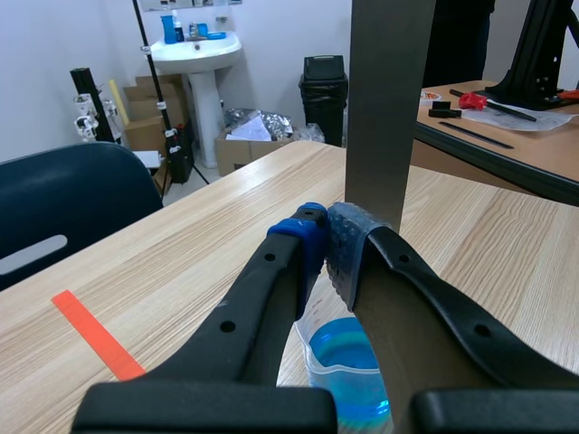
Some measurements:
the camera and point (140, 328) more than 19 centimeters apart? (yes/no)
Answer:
Yes
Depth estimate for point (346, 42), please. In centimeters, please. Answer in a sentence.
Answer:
The camera sees point (346, 42) at a depth of 223.0 centimeters.
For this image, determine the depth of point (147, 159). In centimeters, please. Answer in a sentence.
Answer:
Point (147, 159) sits 200.1 centimeters from the camera.
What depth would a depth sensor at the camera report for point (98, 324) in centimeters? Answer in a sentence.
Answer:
The depth of point (98, 324) is 36.9 centimeters.
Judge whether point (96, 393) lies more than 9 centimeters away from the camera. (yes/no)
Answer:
No
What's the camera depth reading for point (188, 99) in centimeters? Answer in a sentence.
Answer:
From the viewpoint of this photo, point (188, 99) is 248.2 centimeters away.
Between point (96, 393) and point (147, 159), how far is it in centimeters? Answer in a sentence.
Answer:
From point (147, 159) to point (96, 393) it is 214.6 centimeters.
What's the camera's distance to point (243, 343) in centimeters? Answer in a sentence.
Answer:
In this image, the depth of point (243, 343) is roughly 6.2 centimeters.
